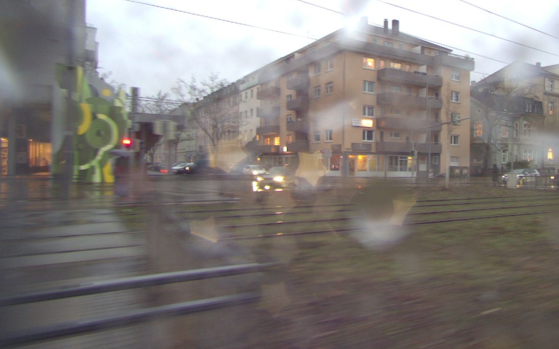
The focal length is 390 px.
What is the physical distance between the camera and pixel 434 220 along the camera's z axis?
9.89m

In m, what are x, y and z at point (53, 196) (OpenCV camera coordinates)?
(-8.38, 0.76, 15.59)

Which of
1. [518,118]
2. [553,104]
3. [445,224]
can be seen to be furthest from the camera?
[553,104]

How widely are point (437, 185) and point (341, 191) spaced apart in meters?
8.21

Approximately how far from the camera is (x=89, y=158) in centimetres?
3051

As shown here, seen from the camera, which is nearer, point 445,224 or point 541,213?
point 445,224

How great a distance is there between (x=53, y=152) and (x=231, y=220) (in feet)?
81.5

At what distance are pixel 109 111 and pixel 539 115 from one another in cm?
6313

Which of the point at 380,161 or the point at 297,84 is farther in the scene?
the point at 297,84

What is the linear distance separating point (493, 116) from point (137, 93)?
5087 cm

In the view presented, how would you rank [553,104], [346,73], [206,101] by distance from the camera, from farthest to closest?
1. [553,104]
2. [346,73]
3. [206,101]

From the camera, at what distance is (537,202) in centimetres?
1426

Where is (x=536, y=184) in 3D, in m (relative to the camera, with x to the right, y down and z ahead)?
(16.67, 0.65, 24.27)

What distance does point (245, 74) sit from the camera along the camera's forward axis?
74.2 m

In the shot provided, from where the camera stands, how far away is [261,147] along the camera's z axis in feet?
202

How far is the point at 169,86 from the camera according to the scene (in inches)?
1497

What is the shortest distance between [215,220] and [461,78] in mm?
49967

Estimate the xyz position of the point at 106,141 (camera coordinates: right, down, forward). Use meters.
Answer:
(-12.98, -2.44, 30.93)

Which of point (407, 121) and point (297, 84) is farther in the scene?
point (297, 84)

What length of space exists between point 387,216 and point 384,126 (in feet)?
124

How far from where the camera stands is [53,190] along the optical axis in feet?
51.3

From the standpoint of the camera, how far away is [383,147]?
46.4 m

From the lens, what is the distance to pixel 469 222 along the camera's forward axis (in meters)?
9.67
